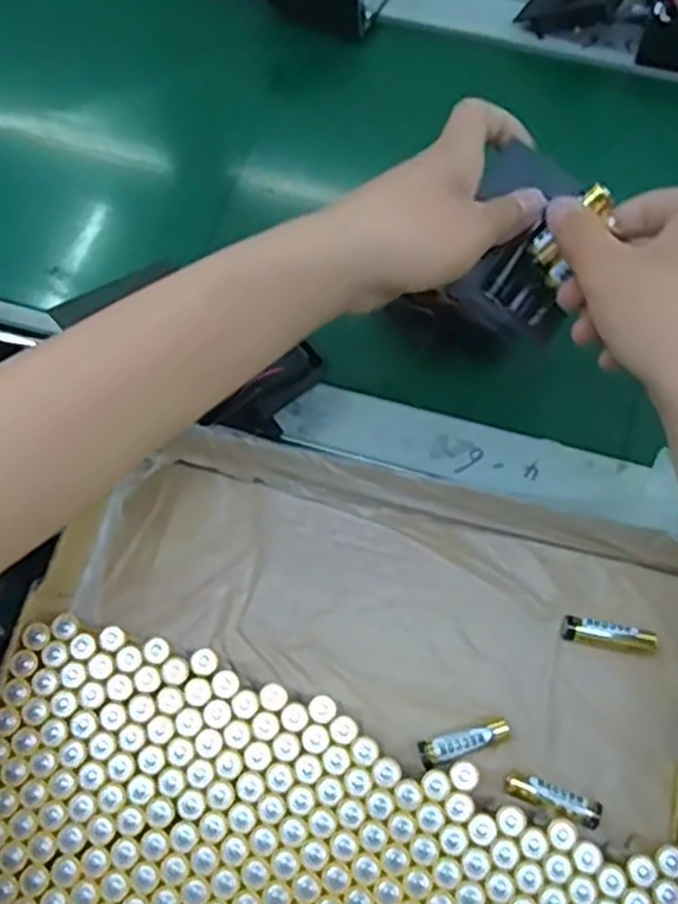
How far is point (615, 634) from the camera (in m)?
0.42
